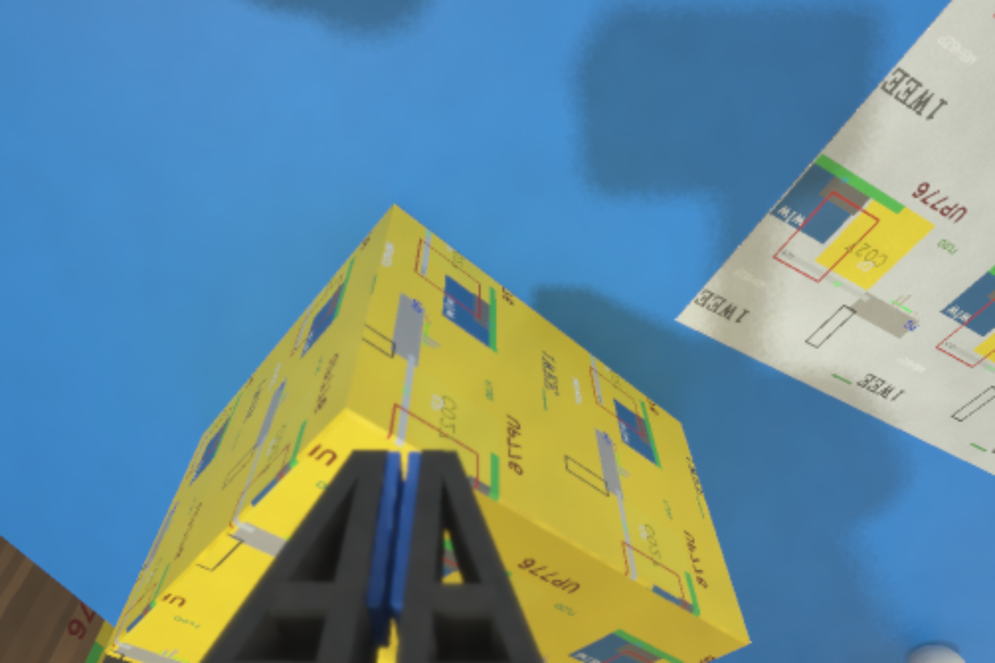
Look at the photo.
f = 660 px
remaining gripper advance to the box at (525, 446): 45 mm
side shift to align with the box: 19 mm to the right
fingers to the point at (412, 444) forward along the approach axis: 27 mm
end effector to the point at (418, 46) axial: 109 mm
